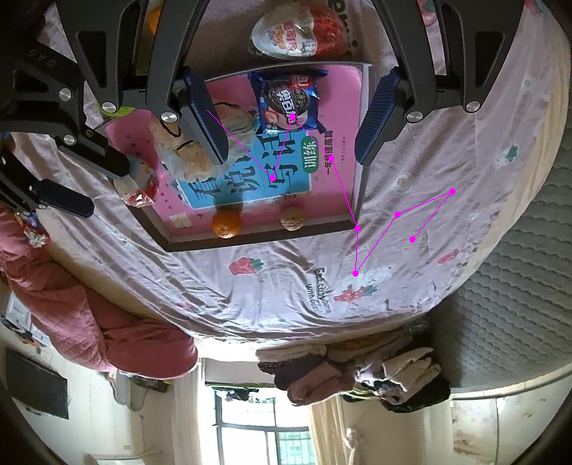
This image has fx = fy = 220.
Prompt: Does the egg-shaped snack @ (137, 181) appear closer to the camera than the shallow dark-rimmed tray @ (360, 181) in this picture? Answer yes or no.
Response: Yes

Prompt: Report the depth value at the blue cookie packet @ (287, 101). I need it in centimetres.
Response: 17.3 cm

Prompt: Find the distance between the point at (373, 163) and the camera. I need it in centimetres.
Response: 26.1 cm

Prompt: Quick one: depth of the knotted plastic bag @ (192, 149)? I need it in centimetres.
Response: 17.8 cm

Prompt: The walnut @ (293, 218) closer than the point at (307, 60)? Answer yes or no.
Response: No

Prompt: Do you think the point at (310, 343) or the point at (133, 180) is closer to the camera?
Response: The point at (133, 180)

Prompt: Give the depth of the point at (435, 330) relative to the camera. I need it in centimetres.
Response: 88.1 cm

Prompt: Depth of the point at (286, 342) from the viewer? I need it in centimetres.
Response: 87.4 cm

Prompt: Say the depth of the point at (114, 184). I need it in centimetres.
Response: 19.1 cm

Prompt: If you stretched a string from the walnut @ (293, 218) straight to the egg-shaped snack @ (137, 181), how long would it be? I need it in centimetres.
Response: 19.9 cm

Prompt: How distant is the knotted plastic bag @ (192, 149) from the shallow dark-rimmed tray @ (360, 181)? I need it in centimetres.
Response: 19.3 cm

